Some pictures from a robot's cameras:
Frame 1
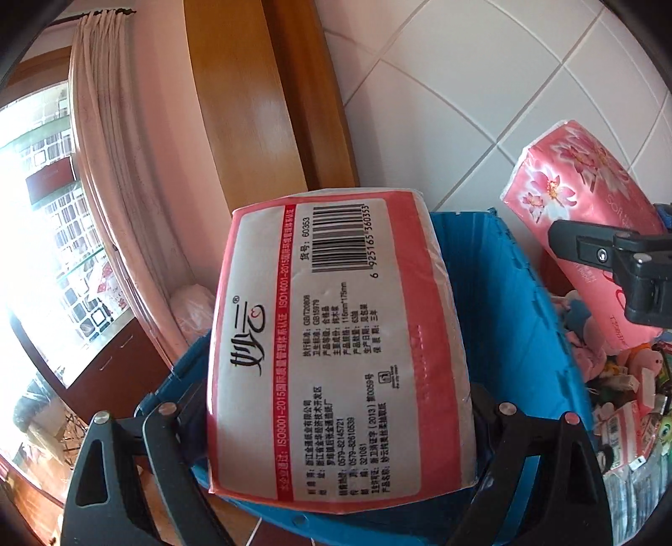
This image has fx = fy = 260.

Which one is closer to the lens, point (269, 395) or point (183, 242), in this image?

point (269, 395)

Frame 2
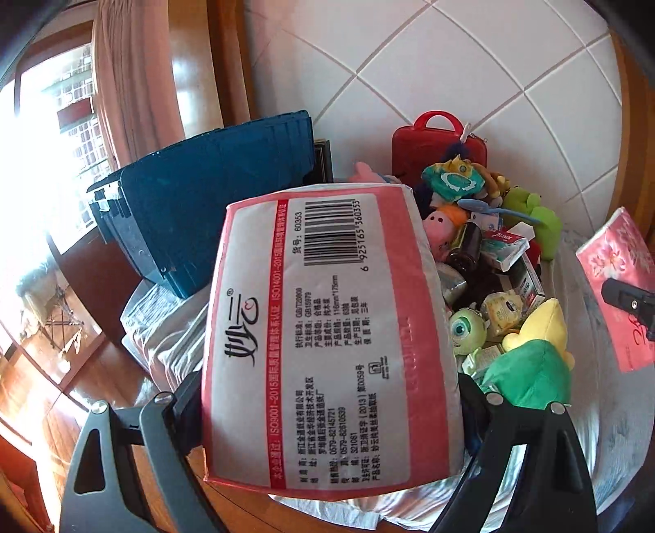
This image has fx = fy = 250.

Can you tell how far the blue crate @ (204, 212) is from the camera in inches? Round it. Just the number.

17

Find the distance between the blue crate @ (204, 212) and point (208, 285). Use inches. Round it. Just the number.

6

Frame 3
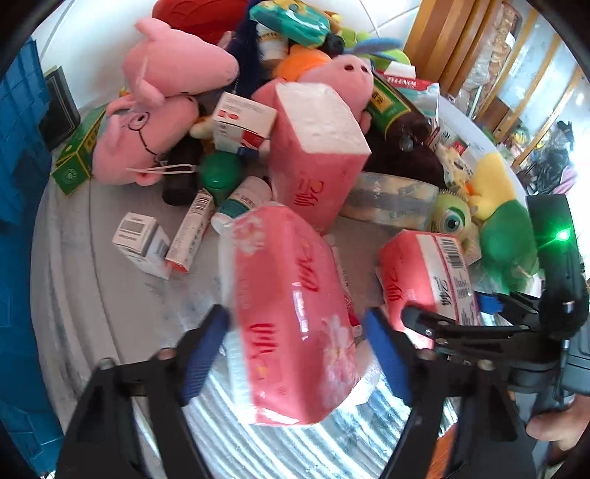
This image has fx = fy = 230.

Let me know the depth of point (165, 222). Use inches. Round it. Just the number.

8

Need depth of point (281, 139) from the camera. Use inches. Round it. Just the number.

5

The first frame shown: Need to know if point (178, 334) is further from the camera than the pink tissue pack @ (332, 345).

Yes.

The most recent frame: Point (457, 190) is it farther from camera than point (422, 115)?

Yes.

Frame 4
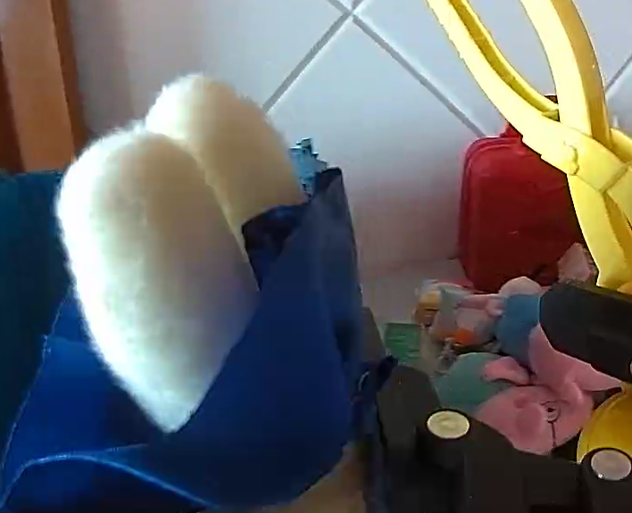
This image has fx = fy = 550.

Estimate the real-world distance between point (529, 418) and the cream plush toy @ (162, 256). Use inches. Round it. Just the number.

21

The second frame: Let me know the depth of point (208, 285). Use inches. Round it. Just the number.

20

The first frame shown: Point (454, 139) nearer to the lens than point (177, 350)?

Yes.

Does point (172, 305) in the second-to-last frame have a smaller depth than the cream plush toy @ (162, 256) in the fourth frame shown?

No.

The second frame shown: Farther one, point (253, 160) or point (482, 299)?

point (253, 160)

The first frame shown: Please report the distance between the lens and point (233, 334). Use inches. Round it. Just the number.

3

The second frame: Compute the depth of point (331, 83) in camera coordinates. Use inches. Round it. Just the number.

29

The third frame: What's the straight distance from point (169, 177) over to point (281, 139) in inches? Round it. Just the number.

5

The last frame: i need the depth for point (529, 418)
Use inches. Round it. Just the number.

20

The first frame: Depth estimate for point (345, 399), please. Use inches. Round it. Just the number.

3

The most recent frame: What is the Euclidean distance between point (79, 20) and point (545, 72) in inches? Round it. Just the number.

30

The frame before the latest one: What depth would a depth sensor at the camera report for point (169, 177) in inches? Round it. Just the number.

7

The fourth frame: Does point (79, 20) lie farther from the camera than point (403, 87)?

No.

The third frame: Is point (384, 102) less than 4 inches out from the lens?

No.

